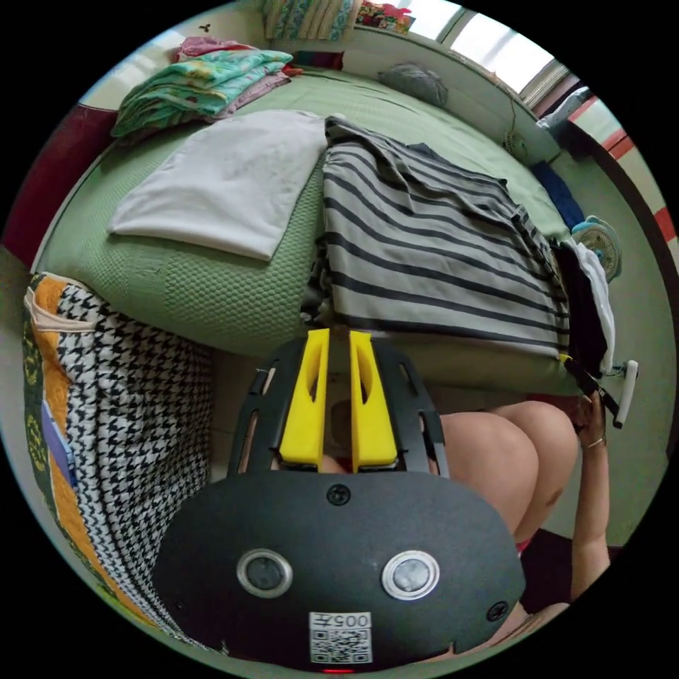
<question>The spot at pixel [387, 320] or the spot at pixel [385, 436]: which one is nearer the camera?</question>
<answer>spot at pixel [385, 436]</answer>
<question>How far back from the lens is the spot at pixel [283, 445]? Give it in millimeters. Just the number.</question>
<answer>65</answer>
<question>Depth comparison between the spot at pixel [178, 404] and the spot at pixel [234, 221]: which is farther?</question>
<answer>spot at pixel [178, 404]</answer>
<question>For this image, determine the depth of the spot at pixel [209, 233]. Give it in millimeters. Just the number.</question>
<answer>172</answer>
